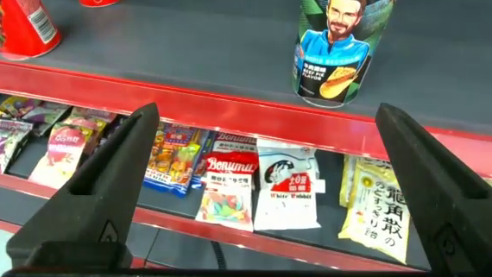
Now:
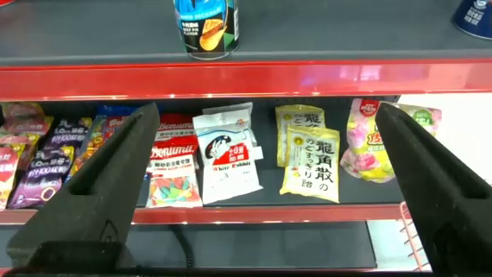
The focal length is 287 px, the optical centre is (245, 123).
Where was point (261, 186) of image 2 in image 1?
[318, 224]
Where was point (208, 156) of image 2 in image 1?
[267, 180]
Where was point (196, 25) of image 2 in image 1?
[323, 70]
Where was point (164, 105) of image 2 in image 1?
hidden
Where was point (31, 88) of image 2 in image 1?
[123, 101]
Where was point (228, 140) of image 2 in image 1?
[291, 166]
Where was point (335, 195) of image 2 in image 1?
[402, 254]
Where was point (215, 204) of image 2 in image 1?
[267, 233]
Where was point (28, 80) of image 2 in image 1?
[123, 93]
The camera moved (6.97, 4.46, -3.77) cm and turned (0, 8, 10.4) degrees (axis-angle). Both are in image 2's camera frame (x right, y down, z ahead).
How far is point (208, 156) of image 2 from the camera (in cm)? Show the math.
In image 1: (267, 180)
Lens distortion: small
Corrected for the turn = (267, 180) rotated by (0, -8, -10.4) degrees = (237, 179)
Shift in x = 237 − 208 = 29 px
Pixels from centre = 237 − 245 = -8 px
Depth = (focal length × move right − pixels from centre × move ahead) / shift = (287 × 6.97 − (-8) × (-3.77)) / 29 = (2000.39 − 30.16) / 29 = 1970.23 / 29 = 67.9 cm
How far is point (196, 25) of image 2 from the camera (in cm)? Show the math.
In image 1: (323, 70)
Lens distortion: small
Corrected for the turn = (323, 70) rotated by (0, -8, -10.4) degrees = (271, 62)
Shift in x = 271 − 196 = 75 px
Pixels from centre = 271 − 245 = 26 px
Depth = (focal length × move right − pixels from centre × move ahead) / shift = (287 × 6.97 − 26 × (-3.77)) / 75 = (2000.39 − (-98.02)) / 75 = 2098.41 / 75 = 28.0 cm
